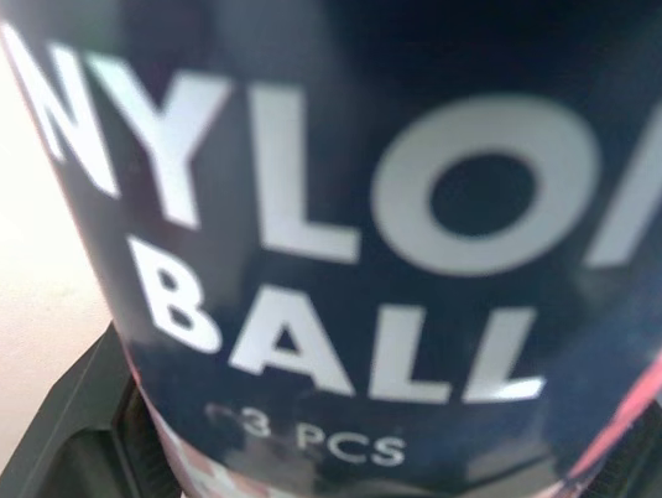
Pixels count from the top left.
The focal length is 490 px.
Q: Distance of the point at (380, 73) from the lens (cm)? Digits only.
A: 3.3
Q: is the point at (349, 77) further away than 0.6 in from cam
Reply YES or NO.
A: YES
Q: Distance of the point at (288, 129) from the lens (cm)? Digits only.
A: 3.6
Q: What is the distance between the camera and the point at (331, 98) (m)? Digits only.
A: 0.034
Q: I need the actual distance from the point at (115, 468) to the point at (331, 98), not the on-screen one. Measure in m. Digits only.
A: 0.053
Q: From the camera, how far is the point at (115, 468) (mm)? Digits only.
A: 59
